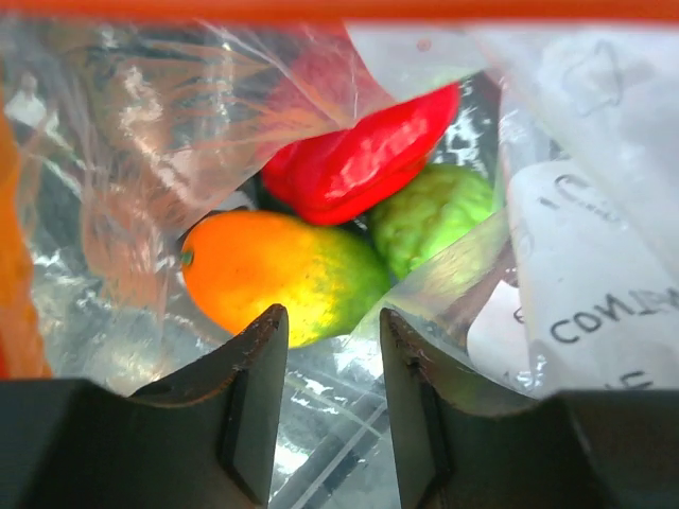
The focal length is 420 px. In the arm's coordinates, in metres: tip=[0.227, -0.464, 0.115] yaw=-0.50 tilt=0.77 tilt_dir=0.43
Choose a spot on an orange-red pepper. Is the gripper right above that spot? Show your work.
Orange-red pepper: pixel (331, 175)
Where the gripper would land: (285, 277)
Offset right in the picture ≈ 0.023 m
Offset up in the picture ≈ 0.044 m
Picture right, in the arm's axes = (cos(yaw), sin(yaw)) = (cos(-0.50), sin(-0.50)) = (0.878, -0.479)
Picture up, in the arm's axes = (-sin(yaw), cos(yaw)) = (0.479, 0.878)
Move = offset right × picture right + offset up × picture up = 0.023 × (0.878, -0.479) + 0.044 × (0.479, 0.878) = (0.041, 0.028) m
Target = tip + move = (0.227, -0.464) + (0.041, 0.028) = (0.268, -0.436) m
Distance to move = √(0.041² + 0.028²) = 0.050 m
Lined up (within 0.02 m)? 0.050 ≥ 0.02, so no
